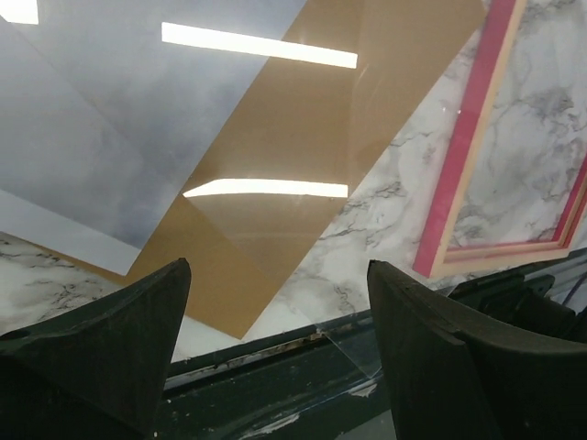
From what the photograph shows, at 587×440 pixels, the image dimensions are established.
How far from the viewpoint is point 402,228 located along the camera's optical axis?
1.025ft

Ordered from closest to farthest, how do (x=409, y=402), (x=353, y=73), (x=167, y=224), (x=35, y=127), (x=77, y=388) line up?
(x=77, y=388) → (x=409, y=402) → (x=35, y=127) → (x=167, y=224) → (x=353, y=73)

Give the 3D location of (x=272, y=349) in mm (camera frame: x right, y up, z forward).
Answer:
(-18, -98, 279)

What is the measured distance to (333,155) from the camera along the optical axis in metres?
0.239

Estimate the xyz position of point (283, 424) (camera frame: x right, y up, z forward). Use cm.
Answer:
(-1.0, -17.4, 31.0)

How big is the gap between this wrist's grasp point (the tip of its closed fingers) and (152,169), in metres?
0.087

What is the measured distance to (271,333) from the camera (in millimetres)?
268

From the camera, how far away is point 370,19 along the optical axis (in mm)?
218

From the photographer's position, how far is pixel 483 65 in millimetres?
284

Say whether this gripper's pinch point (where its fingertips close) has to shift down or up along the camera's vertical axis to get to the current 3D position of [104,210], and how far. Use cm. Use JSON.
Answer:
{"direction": "up", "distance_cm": 2.6}

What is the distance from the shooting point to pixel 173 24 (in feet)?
0.538

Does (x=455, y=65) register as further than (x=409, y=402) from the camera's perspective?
Yes

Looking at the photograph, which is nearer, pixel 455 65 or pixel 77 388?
pixel 77 388

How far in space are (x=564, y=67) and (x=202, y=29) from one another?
15.31 inches

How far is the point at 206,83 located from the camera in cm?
18.0

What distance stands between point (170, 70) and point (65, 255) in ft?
0.338

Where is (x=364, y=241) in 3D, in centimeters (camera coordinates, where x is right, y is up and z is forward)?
(5.6, -1.4, 29.1)

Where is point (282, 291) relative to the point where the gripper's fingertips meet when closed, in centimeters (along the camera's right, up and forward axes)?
(-0.3, -2.9, 11.1)

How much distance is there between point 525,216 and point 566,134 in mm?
108

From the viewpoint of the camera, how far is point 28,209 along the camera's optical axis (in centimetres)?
15.8

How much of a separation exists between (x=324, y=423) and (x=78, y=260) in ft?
0.913

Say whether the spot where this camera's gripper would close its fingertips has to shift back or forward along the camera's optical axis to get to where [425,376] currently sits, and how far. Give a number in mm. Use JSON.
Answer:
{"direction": "back", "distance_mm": 62}

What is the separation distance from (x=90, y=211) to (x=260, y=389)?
193 millimetres

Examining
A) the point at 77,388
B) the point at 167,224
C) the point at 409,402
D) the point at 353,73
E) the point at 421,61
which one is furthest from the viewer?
the point at 421,61

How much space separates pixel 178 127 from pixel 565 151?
47.5cm

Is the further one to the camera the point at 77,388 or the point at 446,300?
the point at 446,300

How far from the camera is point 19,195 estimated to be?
0.155m
